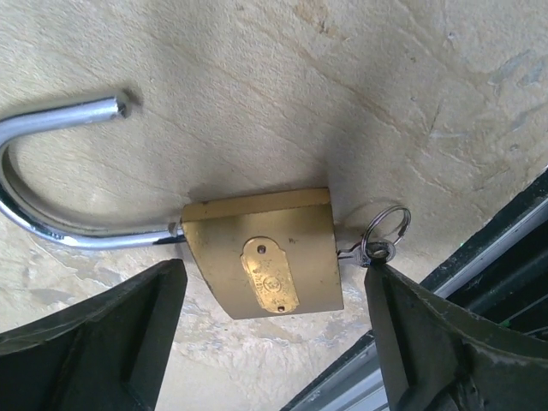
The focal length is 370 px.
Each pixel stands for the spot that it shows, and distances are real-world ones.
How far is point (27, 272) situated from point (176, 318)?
0.271ft

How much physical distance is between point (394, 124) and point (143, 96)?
7.3 centimetres

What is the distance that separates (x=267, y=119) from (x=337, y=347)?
165 millimetres

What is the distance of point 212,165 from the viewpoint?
123 millimetres

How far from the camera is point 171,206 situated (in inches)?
5.41

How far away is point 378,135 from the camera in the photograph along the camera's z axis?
113 mm

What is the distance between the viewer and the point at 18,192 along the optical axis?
13.4cm

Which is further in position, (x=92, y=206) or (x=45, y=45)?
(x=92, y=206)

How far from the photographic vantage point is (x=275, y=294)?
0.15 metres

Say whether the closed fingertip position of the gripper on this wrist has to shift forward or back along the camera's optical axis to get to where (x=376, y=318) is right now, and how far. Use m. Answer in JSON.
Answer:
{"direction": "back", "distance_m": 0.018}

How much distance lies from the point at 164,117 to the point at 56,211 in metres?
0.06

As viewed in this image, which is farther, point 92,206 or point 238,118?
point 92,206

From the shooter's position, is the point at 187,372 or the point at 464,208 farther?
the point at 187,372

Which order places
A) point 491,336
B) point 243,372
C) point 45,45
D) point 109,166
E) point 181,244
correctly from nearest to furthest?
point 491,336
point 45,45
point 109,166
point 181,244
point 243,372

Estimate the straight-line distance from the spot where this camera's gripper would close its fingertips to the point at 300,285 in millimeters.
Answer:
12

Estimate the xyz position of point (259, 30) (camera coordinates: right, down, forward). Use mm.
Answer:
(-4, -43, 91)

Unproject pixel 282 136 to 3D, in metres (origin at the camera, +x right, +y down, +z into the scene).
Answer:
(0.003, -0.021, 0.114)

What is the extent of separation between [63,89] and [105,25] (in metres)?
0.02

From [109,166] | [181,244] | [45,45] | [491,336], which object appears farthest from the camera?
[181,244]

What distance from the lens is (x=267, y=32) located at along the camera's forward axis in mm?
91

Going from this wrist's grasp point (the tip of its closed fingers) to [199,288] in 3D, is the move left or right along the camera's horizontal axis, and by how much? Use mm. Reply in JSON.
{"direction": "left", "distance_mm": 36}

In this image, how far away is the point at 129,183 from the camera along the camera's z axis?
130 millimetres

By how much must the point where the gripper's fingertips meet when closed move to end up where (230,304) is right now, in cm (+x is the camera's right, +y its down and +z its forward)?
(-1.8, 1.6, 0.6)

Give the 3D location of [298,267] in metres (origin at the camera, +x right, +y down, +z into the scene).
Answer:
(0.009, 0.023, 0.137)

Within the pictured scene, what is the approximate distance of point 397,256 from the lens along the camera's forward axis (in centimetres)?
15.7

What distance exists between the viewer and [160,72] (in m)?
0.10

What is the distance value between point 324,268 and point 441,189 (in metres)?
0.05
